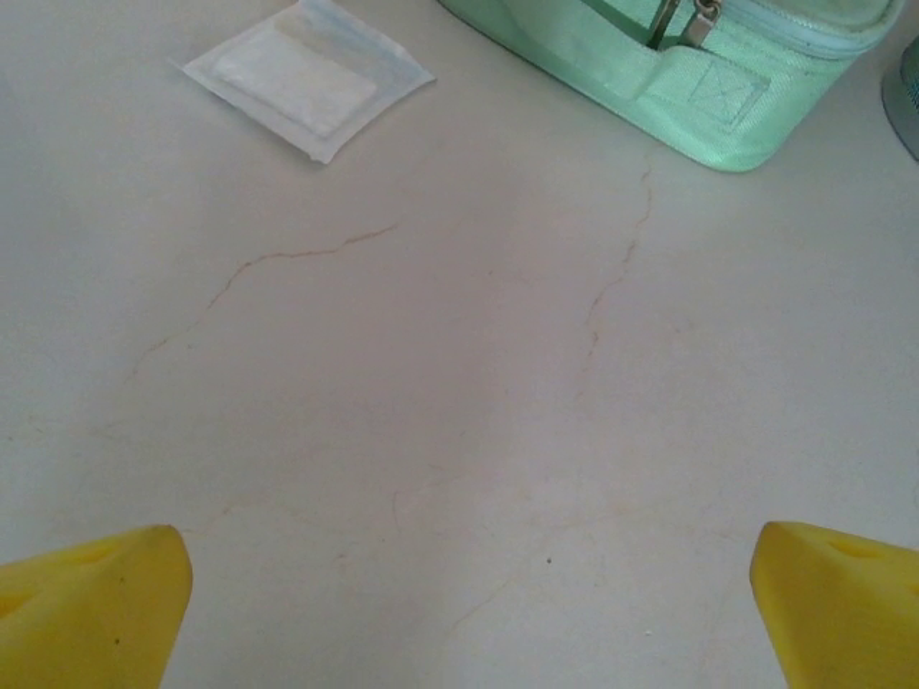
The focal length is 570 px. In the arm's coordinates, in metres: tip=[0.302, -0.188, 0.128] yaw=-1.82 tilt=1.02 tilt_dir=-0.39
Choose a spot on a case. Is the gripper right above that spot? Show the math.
Case: at (689, 63)
Spot straight below the gripper: (397, 623)
Offset right in the picture: about 0.132 m
Offset up in the picture: about 0.255 m
Picture right, in the arm's axes = (cos(yaw), sin(yaw)) = (cos(-1.82), sin(-1.82)) = (-0.247, -0.969)
Picture up, in the arm's axes = (-sin(yaw), cos(yaw)) = (0.969, -0.247)
Move = offset right * picture right + offset up * picture up = 0.132 * (-0.247, -0.969) + 0.255 * (0.969, -0.247) = (0.214, -0.191) m
Target = tip + move = (0.302, -0.188) + (0.214, -0.191) = (0.516, -0.379) m
Distance to move = sqrt(0.214^2 + (-0.191)^2) = 0.287 m
Lined up (within 0.02 m)? 0.287 >= 0.02, so no
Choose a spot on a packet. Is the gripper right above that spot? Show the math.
Packet: at (305, 72)
Spot straight below the gripper: (397, 623)
Offset right in the picture: about -0.064 m
Offset up in the picture: about 0.265 m
Picture right, in the arm's axes = (cos(yaw), sin(yaw)) = (cos(-1.82), sin(-1.82)) = (-0.247, -0.969)
Picture up, in the arm's axes = (-sin(yaw), cos(yaw)) = (0.969, -0.247)
Move = offset right * picture right + offset up * picture up = -0.064 * (-0.247, -0.969) + 0.265 * (0.969, -0.247) = (0.273, -0.003) m
Target = tip + move = (0.302, -0.188) + (0.273, -0.003) = (0.575, -0.191) m
Distance to move = sqrt(0.273^2 + (-0.003)^2) = 0.273 m
Lined up (within 0.02 m)? 0.273 >= 0.02, so no
